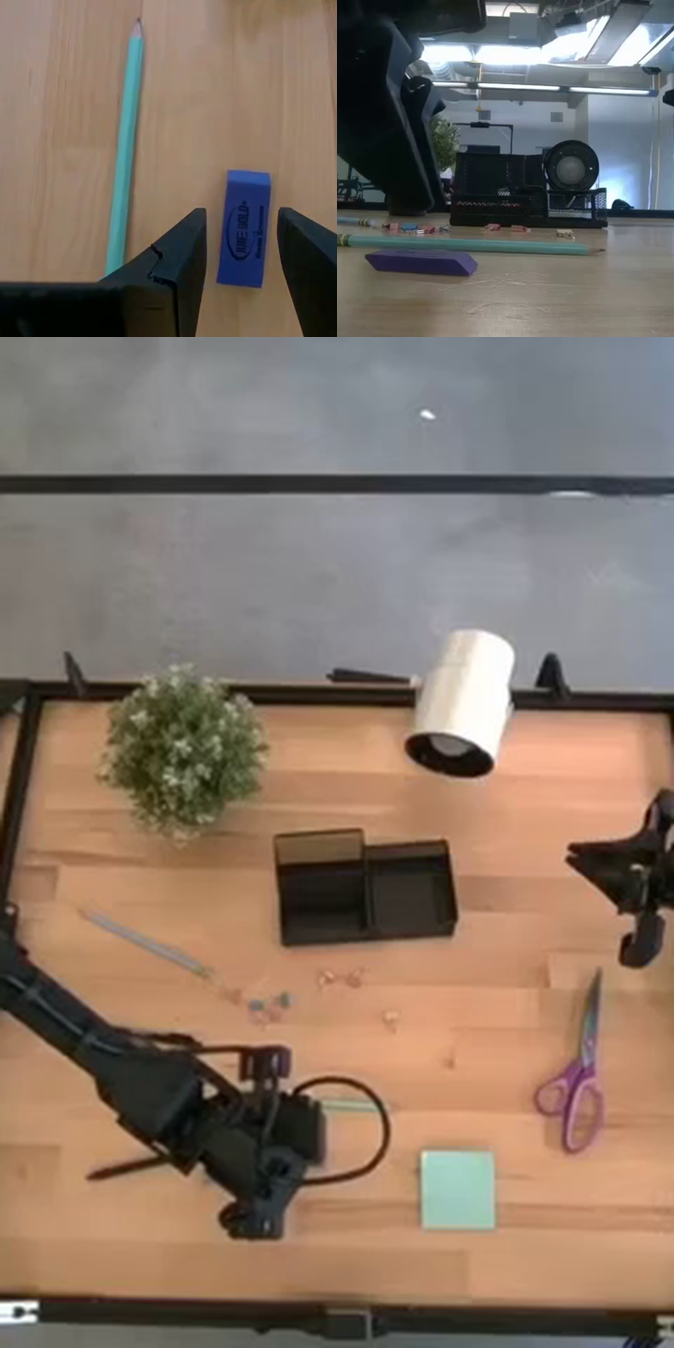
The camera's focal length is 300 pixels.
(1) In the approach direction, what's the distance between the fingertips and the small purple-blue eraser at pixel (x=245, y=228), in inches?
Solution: 0.9
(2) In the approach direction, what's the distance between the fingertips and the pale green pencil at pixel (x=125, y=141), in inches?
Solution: 1.9
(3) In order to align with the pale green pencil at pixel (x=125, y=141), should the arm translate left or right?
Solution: left
